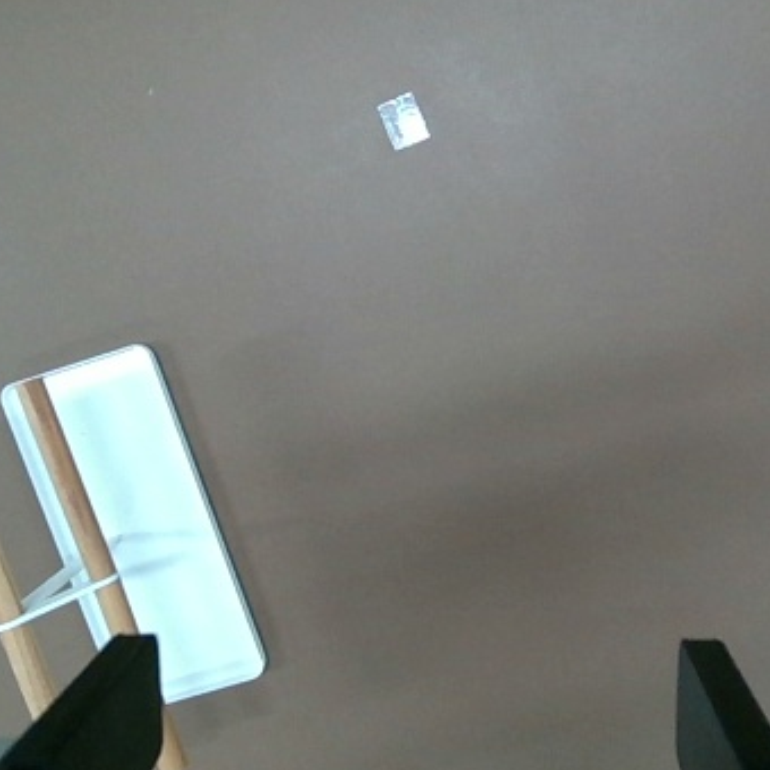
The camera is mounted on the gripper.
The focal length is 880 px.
* **tool tip to the small pale scrap seen at x=404, y=123 along axis (centimeters):** 40.7
* **the small pale scrap seen at x=404, y=123 offset above or below gripper aim (wrist camera) (centimeters; count up as positive):** +15.5
* **the small pale scrap seen at x=404, y=123 L/R:** left
